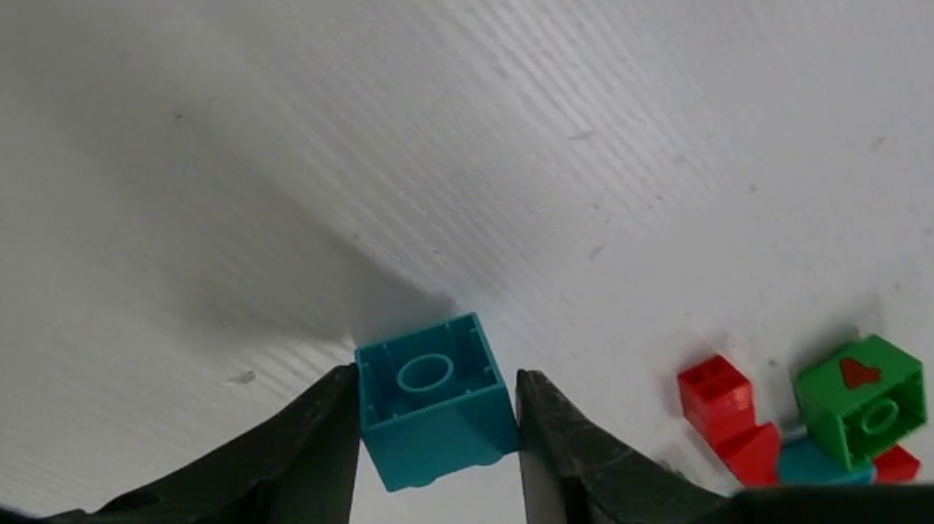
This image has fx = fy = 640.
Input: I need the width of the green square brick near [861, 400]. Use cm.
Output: 4.0 centimetres.
